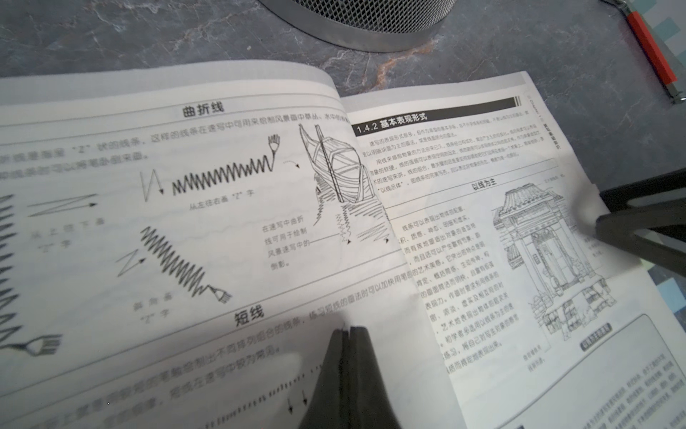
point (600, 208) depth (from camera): 18.0cm.
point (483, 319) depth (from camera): 12.7cm.
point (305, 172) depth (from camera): 11.9cm.
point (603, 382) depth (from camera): 13.5cm.
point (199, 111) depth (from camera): 12.2cm.
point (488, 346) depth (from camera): 12.3cm.
